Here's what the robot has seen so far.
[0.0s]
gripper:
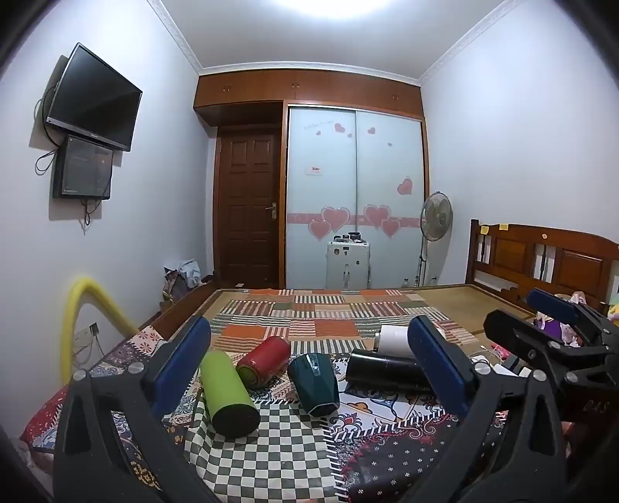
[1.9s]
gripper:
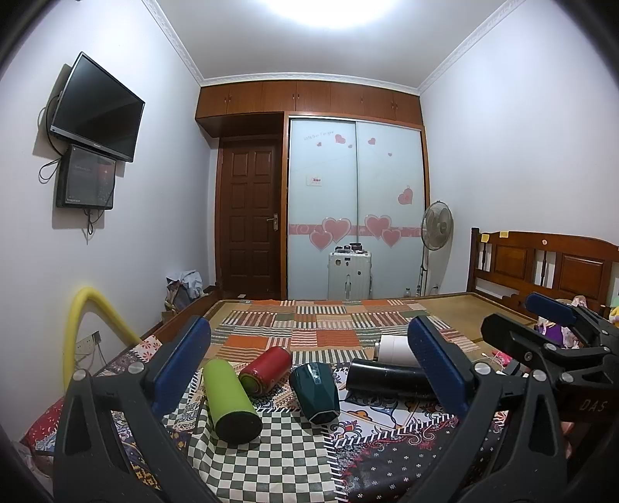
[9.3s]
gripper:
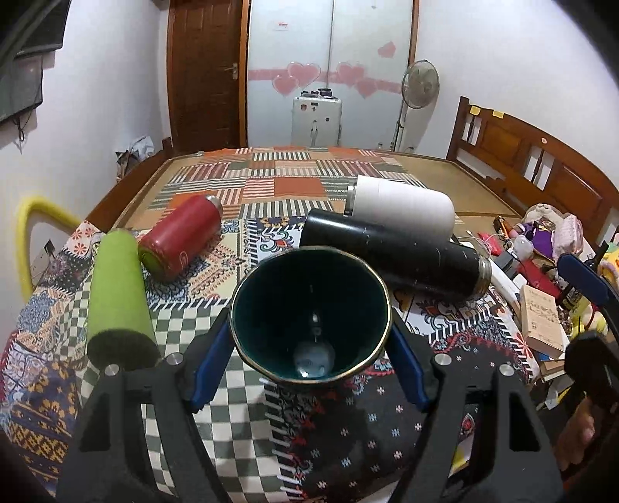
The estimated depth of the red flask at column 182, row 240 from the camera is 0.2 meters.
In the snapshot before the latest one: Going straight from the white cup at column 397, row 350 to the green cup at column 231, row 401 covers 0.3 meters.
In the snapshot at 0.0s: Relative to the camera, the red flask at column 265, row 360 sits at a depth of 0.4 meters.
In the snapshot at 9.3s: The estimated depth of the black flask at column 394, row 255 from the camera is 0.2 meters.
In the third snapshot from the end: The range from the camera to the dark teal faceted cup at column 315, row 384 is 0.3 meters.
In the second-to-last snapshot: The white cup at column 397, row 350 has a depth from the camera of 0.4 meters.
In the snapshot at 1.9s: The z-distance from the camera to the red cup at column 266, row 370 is 0.4 meters.
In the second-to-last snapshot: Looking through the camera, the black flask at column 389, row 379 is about 0.3 meters away.
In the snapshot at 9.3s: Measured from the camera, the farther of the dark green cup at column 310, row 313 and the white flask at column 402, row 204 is the white flask.
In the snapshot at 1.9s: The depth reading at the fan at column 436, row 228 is 1.8 meters.
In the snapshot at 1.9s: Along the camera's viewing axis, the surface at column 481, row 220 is 1.5 meters out.
